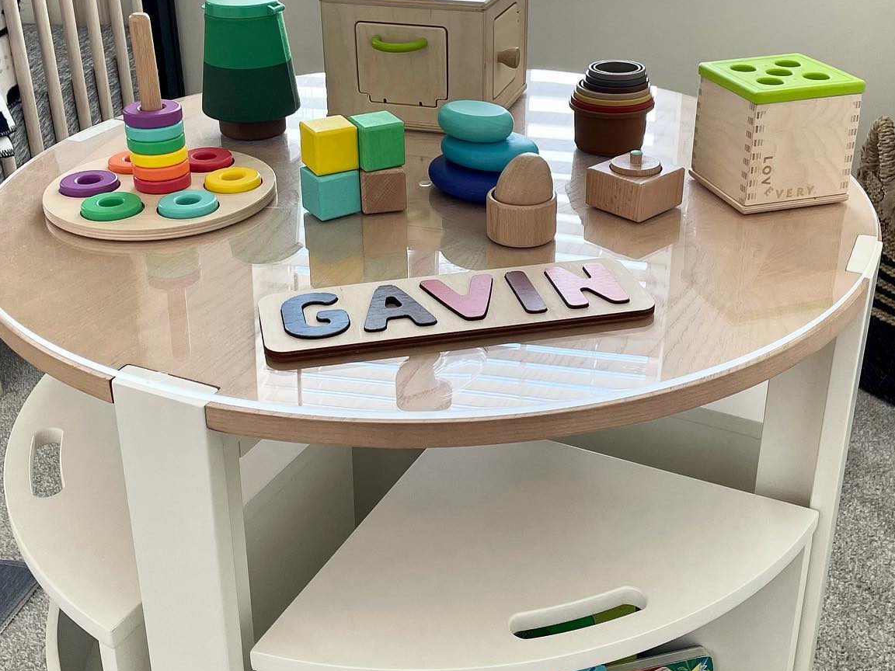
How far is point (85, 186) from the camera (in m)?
1.10
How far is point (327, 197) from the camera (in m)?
1.05
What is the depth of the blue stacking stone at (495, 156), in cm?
107.6
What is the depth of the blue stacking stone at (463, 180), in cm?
108.9
